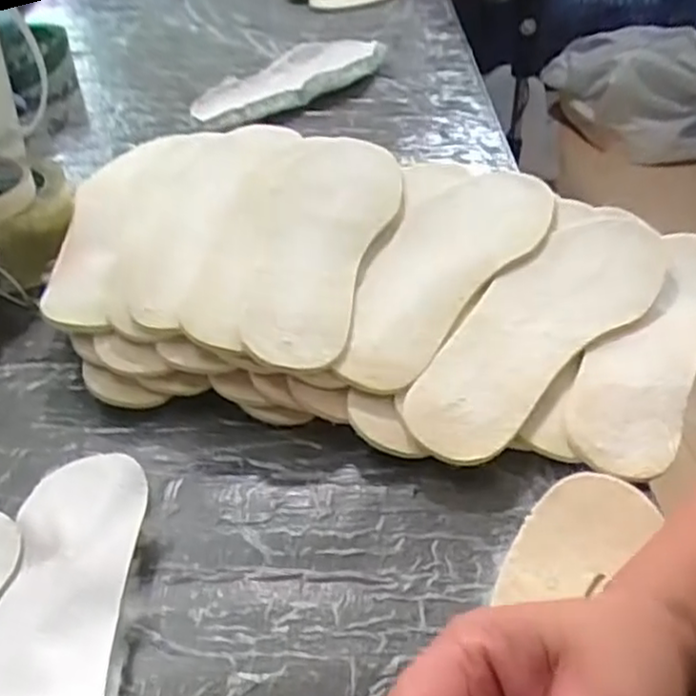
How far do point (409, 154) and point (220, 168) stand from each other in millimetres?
231

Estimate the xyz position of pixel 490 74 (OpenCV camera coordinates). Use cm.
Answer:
(35.2, -67.4, 179.1)

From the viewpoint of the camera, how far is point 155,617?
35.4 cm

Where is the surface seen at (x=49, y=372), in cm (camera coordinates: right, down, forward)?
(-20.0, 1.6, 48.5)

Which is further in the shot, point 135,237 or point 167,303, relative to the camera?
point 135,237

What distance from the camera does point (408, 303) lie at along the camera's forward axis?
478 millimetres

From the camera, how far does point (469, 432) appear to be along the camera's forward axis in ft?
1.330

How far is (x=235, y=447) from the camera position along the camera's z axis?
0.435 metres

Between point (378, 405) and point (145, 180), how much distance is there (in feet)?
0.929

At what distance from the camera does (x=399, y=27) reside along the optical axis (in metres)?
0.907

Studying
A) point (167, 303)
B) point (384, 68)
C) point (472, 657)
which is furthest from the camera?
point (384, 68)

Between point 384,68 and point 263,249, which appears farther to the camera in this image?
point 384,68

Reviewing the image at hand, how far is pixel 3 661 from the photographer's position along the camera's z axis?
319mm

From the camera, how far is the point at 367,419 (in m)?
0.420

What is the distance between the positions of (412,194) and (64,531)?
0.352m

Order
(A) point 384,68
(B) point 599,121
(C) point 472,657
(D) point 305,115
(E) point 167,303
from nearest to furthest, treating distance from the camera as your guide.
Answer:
(C) point 472,657, (E) point 167,303, (D) point 305,115, (A) point 384,68, (B) point 599,121

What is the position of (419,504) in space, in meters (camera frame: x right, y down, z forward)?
(0.040, 0.087, 0.401)

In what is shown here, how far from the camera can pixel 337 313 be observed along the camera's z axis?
445 millimetres

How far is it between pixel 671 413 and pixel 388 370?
0.169m

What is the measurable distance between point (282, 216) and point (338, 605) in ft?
0.889

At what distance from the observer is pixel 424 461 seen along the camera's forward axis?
0.413 m

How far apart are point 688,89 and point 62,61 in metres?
2.237

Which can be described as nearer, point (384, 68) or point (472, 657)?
point (472, 657)
